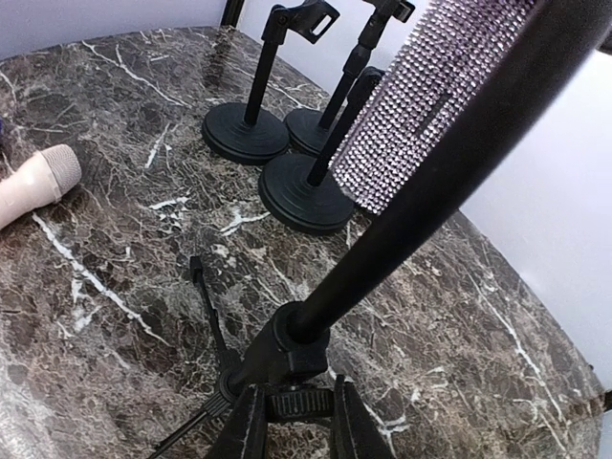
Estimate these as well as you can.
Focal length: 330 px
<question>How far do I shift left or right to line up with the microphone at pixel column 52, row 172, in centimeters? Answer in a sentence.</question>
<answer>The lateral offset of the microphone at pixel column 52, row 172 from the gripper fingertips is 20.4 centimeters to the left.</answer>
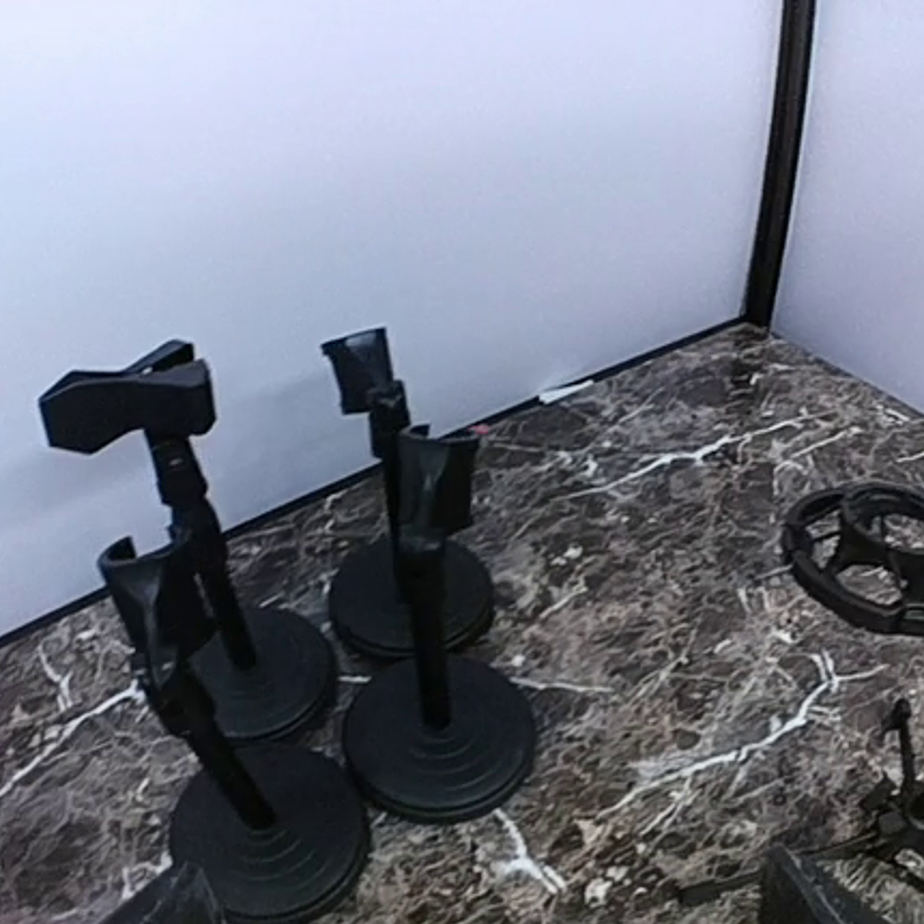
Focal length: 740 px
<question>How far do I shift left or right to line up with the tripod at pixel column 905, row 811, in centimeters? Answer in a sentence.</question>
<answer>The lateral offset of the tripod at pixel column 905, row 811 from the gripper fingertips is 20.8 centimeters to the right.</answer>
